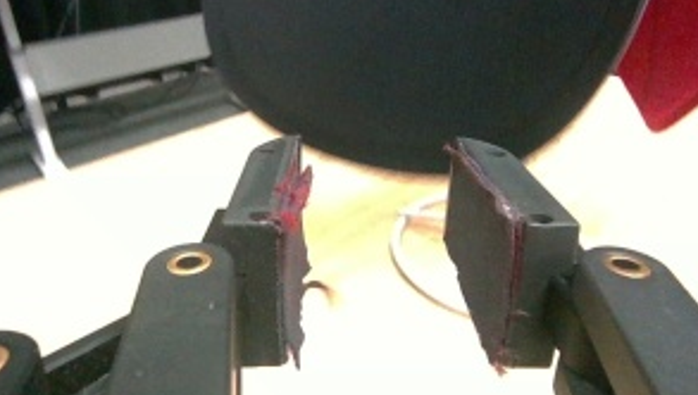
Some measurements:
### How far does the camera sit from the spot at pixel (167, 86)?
~217.2 cm

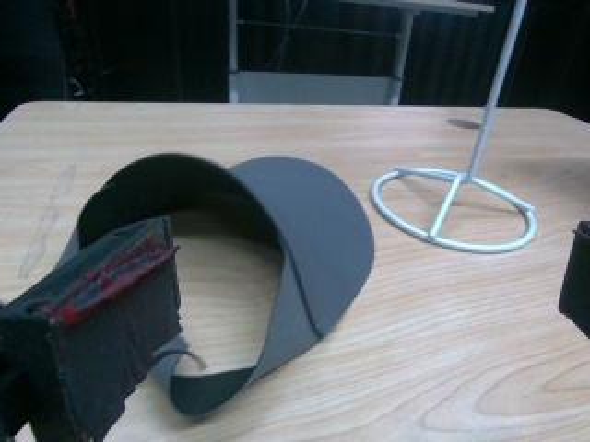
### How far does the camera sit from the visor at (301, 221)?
~24.2 cm

